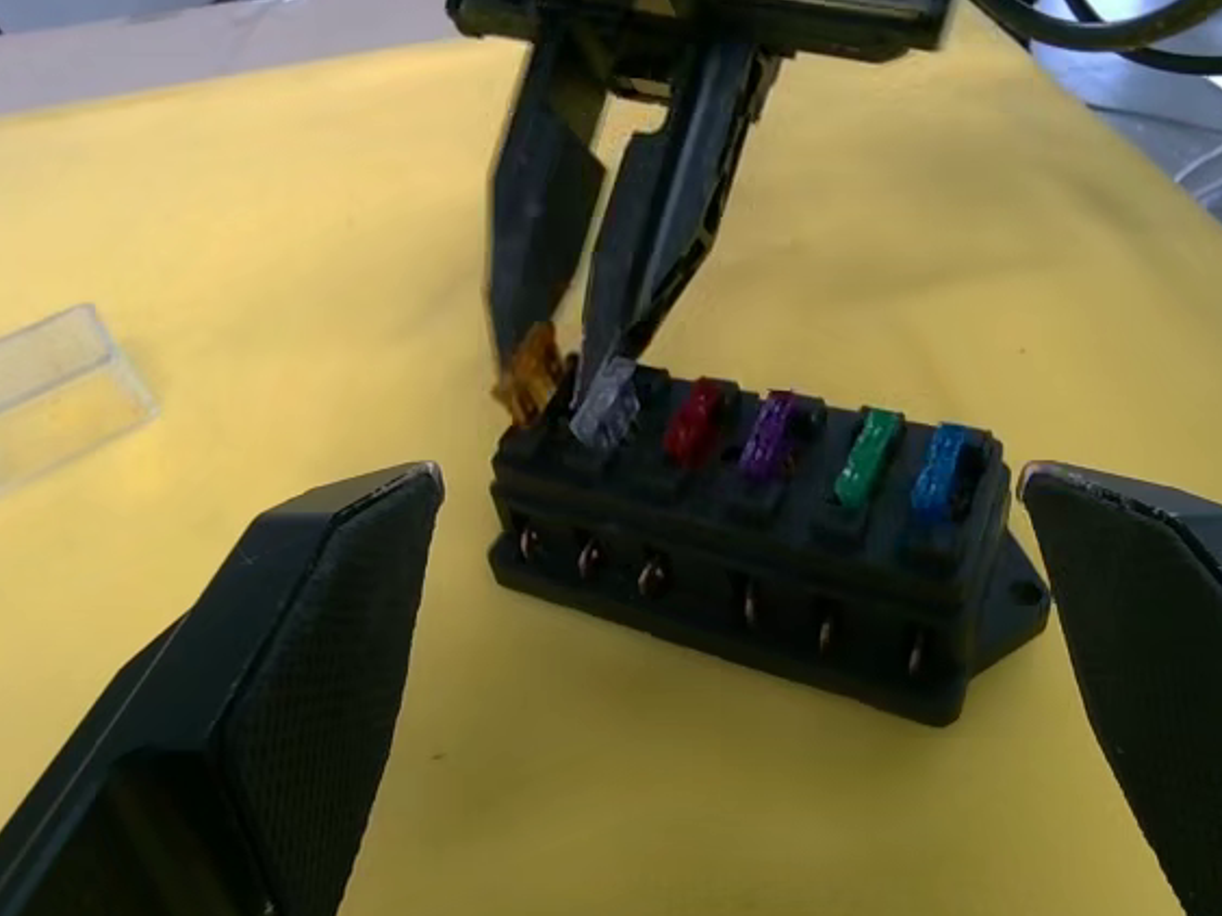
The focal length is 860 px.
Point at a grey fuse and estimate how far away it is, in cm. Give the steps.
Position in the image: (602, 404)
Endpoints: (589, 446), (633, 361)
Apparent size = √((633 − 589)² + (446 − 361)²) = 96 px
Actual size ≈ 1.8 cm
Distance from the camera = focal length × actual size / apparent size = 860 × 1.8 / 96 = 16.1 cm
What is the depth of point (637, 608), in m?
0.160
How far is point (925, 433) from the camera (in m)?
0.154
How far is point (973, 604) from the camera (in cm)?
13.7
